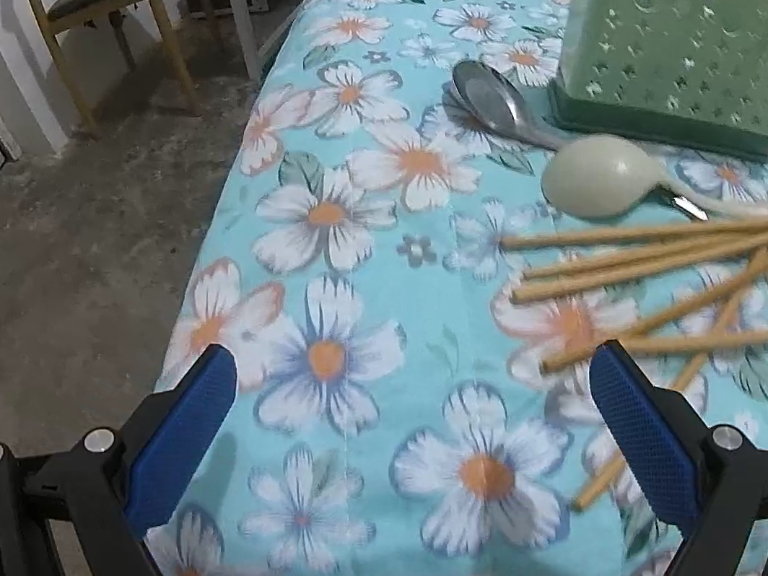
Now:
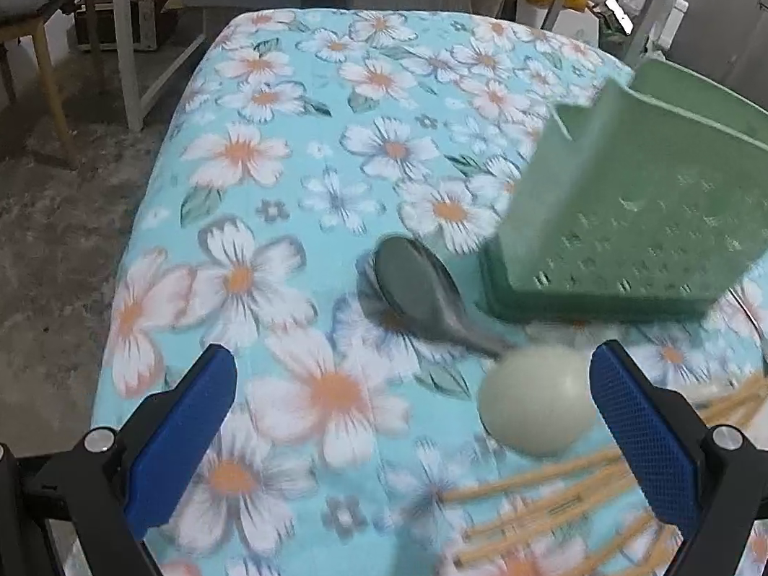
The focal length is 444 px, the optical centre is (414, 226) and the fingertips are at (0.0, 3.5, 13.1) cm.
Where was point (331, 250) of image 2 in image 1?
[423, 78]
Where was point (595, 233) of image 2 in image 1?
[624, 36]
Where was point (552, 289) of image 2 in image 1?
[604, 99]
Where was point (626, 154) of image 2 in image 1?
out of view
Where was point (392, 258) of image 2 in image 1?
[469, 76]
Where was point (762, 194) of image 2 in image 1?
out of view
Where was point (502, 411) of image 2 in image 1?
[561, 182]
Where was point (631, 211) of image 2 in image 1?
[649, 14]
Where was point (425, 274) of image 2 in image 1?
[497, 88]
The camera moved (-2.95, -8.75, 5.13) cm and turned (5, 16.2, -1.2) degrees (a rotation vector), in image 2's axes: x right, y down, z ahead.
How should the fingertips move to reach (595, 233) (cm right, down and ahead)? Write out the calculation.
In image 1: (624, 36)
Lens distortion: too large to triangulate
Depth ≈ 19.7 cm
Right of the camera ≈ 8.5 cm
Down from the camera ≈ 0.3 cm
Offset = (right, down, depth) − fingertips = (8.5, 0.3, 19.7) − (0.0, 3.5, 13.1) = (8.5, -3.2, 6.6) cm
Would closing now pinch that exact spot? no
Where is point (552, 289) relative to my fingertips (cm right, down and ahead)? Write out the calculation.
In image 1: (604, 99)
Lens distortion: too large to triangulate
Depth ≈ 22.9 cm
Right of the camera ≈ 7.4 cm
Down from the camera ≈ 3.4 cm
Offset = (right, down, depth) − fingertips = (7.4, 3.4, 22.9) − (0.0, 3.5, 13.1) = (7.4, -0.1, 9.8) cm
Would closing now pinch that exact spot? no
